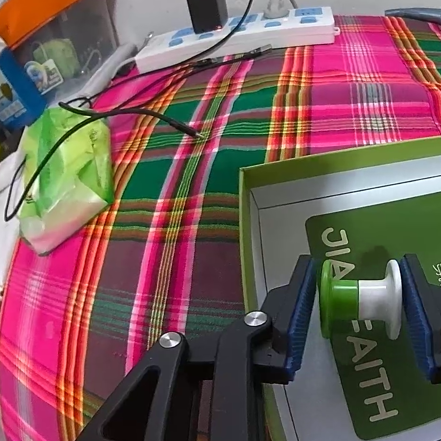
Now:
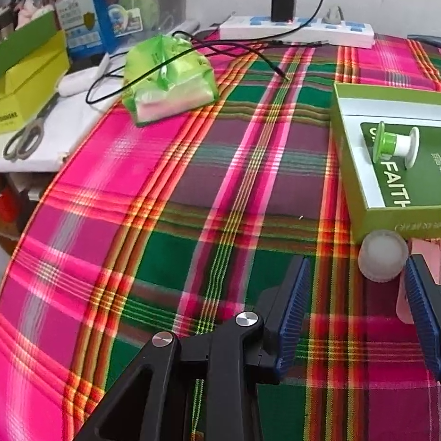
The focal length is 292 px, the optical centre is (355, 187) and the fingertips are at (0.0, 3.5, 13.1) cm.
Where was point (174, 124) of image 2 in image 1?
[72, 252]
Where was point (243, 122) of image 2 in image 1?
[139, 245]
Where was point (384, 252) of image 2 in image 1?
out of view
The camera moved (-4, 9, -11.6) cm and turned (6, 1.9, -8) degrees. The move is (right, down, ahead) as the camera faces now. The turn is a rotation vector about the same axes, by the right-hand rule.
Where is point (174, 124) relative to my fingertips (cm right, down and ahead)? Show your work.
Same point in image 1: (72, 252)
Lens distortion: too large to triangulate
Estimated depth: about 23.4 cm
Right of the camera: about -17.1 cm
Down from the camera: about -6.0 cm
From the fingertips = (right, down, depth) - fingertips = (-17.1, -6.0, 23.4) - (0.0, 3.5, 13.1) = (-17.1, -9.5, 10.3) cm
Between the fingers? no
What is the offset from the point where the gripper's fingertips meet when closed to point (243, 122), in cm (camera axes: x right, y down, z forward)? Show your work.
Same point in image 1: (139, 245)
Lens distortion: too large to triangulate
Estimated depth: about 24.8 cm
Right of the camera: about -10.2 cm
Down from the camera: about -5.9 cm
From the fingertips = (right, down, depth) - fingertips = (-10.2, -5.9, 24.8) - (0.0, 3.5, 13.1) = (-10.2, -9.4, 11.7) cm
Between the fingers? no
